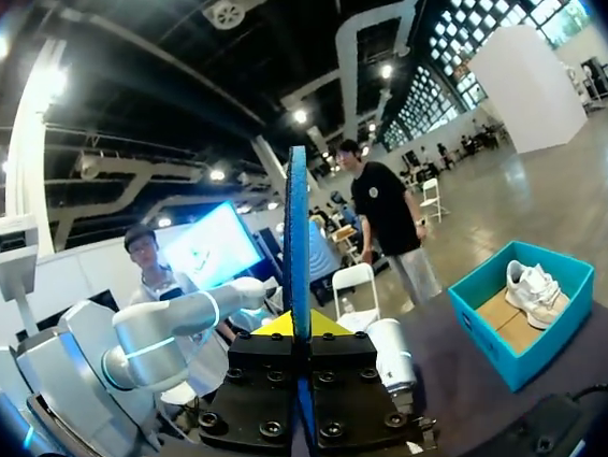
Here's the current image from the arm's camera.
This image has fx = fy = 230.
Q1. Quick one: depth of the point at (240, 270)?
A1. 2.07 metres

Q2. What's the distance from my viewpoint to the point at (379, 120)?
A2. 7.23 metres

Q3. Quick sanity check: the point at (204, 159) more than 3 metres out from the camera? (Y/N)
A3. Y

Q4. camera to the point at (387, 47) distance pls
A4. 4.87 metres

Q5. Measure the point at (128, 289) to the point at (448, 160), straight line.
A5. 8.63 metres

